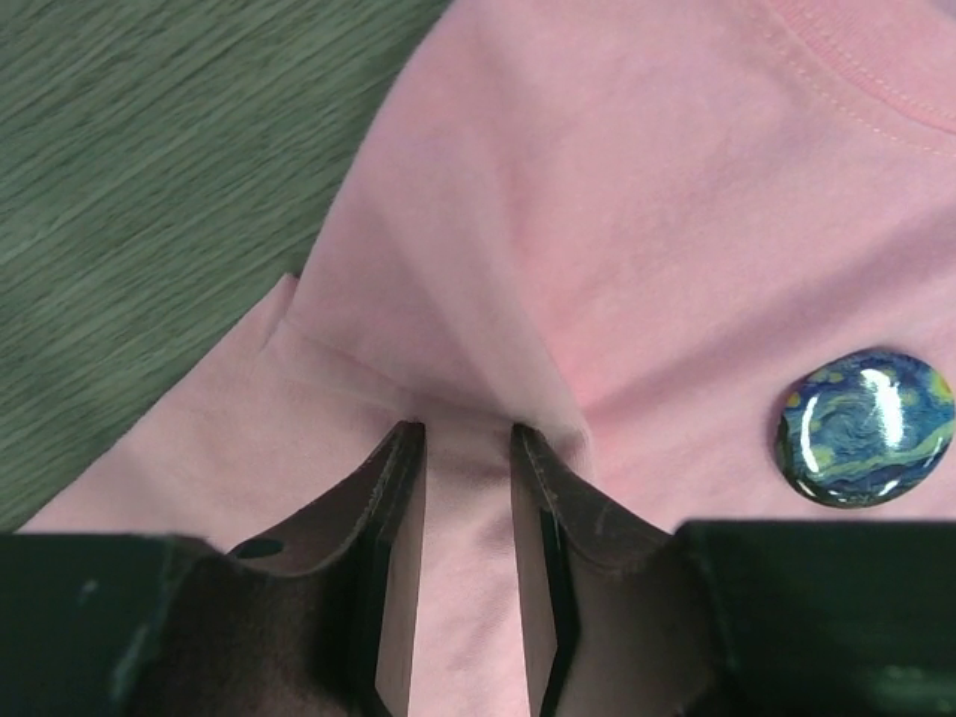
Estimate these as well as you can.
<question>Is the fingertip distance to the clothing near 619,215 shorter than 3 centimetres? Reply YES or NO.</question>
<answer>NO</answer>
